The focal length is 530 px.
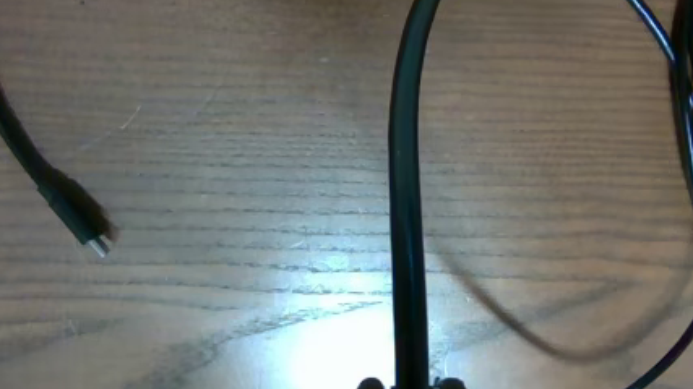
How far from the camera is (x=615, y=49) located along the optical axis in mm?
199

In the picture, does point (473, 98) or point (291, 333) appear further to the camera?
point (291, 333)

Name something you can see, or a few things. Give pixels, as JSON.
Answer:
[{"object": "black cable", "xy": [409, 174]}]

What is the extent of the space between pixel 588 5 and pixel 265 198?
0.14m

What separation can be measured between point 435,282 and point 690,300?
0.424 ft

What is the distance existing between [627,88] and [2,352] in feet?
0.88

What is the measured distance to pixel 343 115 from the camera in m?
0.20

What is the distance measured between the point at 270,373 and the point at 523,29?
17.4cm

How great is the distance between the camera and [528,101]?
0.20m

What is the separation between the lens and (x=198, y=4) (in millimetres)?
187

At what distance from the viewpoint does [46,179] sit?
0.654ft

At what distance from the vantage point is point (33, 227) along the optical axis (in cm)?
20.5

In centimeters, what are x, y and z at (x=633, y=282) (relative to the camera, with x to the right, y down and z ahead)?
(13.4, 4.1, 22.8)

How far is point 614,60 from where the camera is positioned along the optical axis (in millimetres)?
200

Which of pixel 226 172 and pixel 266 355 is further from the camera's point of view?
pixel 266 355

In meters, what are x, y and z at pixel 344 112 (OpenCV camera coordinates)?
(0.000, -0.030, 0.200)

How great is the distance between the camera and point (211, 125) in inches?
7.82

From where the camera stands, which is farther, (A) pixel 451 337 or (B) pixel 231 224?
(A) pixel 451 337
